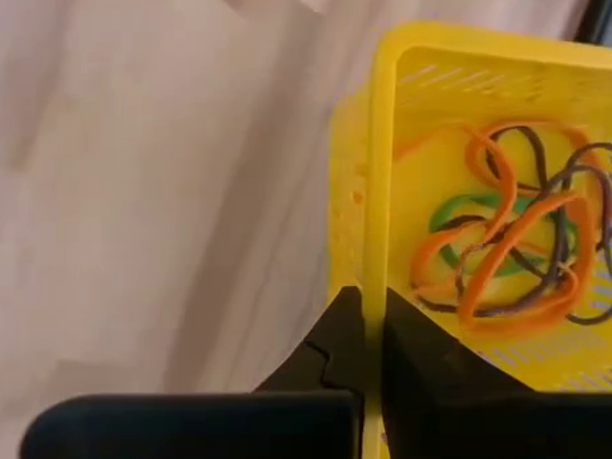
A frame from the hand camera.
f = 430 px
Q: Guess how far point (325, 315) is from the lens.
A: About 8.7 cm.
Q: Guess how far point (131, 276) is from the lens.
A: About 27.9 cm.
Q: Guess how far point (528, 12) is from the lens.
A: About 37.5 cm.
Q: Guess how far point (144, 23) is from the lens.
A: About 25.2 cm.
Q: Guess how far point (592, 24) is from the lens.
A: About 40.0 cm.
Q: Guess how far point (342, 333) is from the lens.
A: About 7.9 cm.
